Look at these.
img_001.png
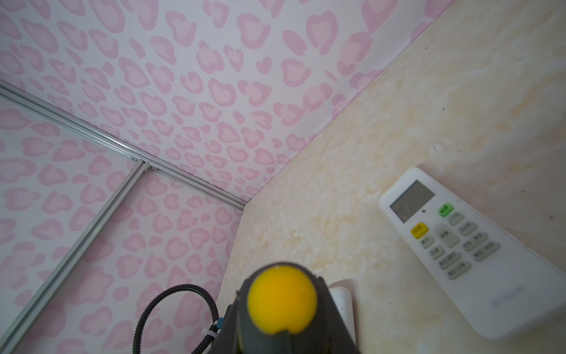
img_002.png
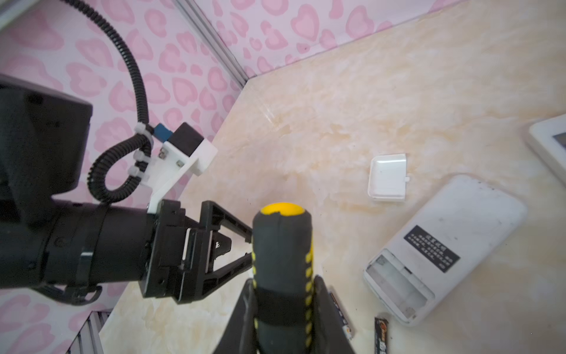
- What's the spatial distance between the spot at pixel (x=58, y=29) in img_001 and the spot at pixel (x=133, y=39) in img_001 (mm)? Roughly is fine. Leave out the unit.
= 191
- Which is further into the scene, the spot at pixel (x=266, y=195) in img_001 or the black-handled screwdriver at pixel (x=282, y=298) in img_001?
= spot at pixel (x=266, y=195) in img_001
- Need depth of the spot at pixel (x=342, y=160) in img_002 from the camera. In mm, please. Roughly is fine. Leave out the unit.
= 289
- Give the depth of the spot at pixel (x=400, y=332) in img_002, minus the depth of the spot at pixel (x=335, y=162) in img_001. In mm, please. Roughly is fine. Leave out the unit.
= -201
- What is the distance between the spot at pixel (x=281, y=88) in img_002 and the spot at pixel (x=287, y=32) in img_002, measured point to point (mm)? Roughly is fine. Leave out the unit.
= 142
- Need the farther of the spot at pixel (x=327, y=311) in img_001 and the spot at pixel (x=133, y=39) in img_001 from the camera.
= spot at pixel (x=133, y=39) in img_001
